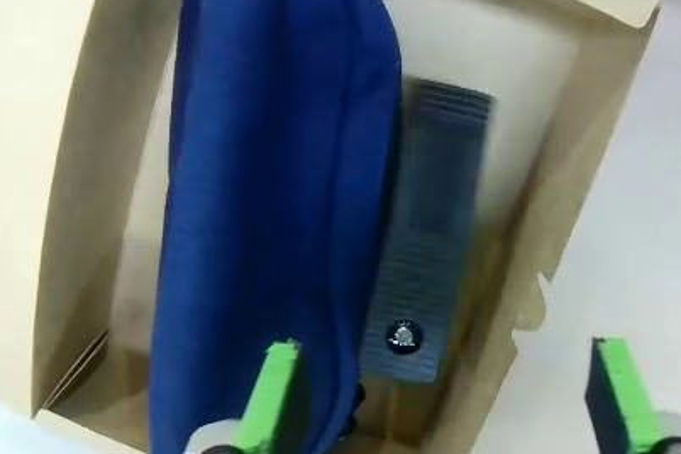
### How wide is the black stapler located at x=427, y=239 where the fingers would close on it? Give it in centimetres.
About 3.5 centimetres across.

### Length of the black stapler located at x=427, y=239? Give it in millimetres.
129 millimetres or so.

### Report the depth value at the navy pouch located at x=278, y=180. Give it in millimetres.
Close to 223 millimetres.

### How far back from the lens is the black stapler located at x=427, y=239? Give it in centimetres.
Somewhere near 25.2 centimetres.

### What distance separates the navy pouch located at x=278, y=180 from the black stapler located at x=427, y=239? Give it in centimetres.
Just about 6.7 centimetres.

